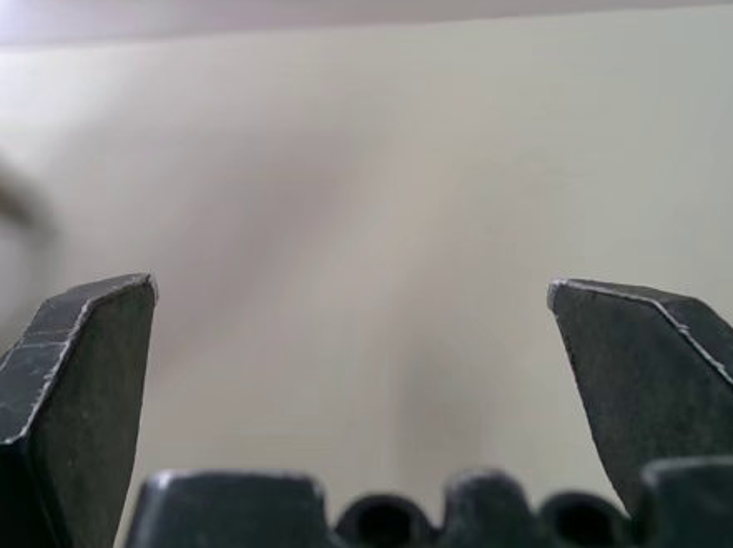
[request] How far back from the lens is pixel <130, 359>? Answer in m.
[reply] 0.086 m
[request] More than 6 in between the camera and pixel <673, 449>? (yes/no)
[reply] No
